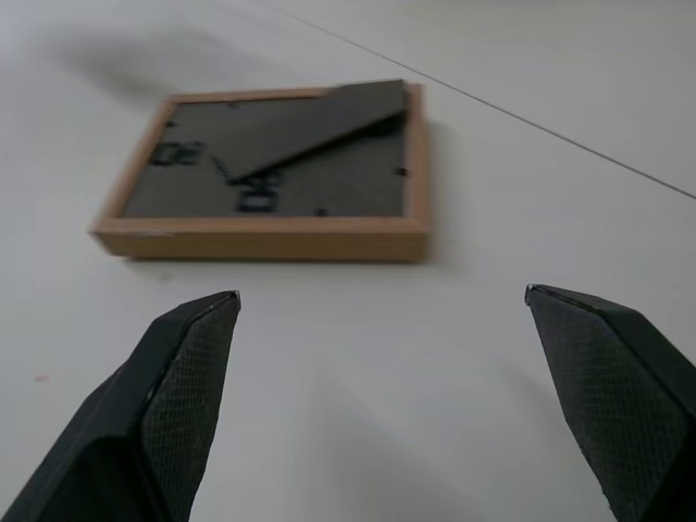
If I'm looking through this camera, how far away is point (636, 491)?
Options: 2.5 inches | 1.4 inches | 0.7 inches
2.5 inches
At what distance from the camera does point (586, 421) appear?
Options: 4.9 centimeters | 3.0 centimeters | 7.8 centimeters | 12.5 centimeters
7.8 centimeters
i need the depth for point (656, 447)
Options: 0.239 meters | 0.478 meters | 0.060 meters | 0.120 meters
0.060 meters
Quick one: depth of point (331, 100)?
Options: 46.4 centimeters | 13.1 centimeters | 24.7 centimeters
24.7 centimeters
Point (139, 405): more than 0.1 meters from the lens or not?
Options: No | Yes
No
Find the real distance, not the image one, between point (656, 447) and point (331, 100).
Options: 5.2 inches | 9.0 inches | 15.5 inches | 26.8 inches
9.0 inches
